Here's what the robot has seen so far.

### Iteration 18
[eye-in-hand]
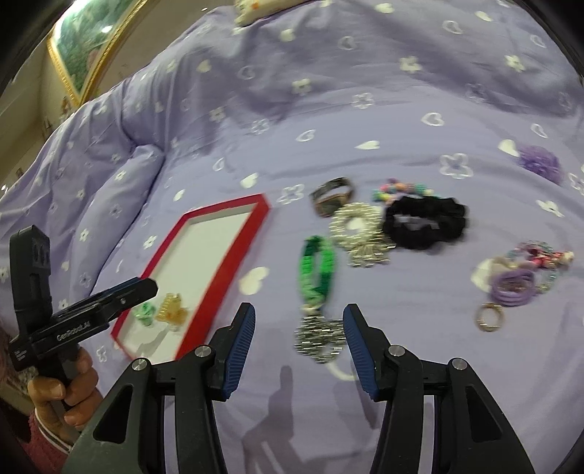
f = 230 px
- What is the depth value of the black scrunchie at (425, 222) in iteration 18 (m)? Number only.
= 0.185
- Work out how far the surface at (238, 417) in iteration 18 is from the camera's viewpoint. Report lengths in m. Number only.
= 0.137

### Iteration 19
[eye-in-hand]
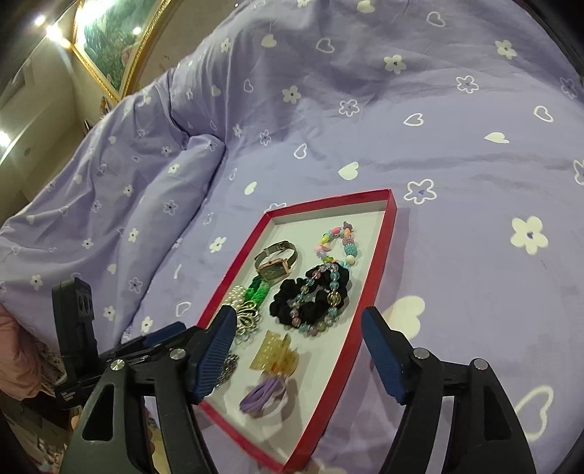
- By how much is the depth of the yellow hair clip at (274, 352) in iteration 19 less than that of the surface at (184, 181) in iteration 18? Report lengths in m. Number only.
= 0.387
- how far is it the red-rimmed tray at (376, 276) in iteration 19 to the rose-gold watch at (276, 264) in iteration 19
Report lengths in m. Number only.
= 0.124
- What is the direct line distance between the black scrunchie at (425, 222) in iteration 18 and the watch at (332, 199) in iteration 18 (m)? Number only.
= 0.116
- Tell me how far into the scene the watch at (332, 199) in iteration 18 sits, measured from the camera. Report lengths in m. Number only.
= 0.263
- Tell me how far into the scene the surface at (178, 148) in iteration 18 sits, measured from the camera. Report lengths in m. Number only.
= 0.613
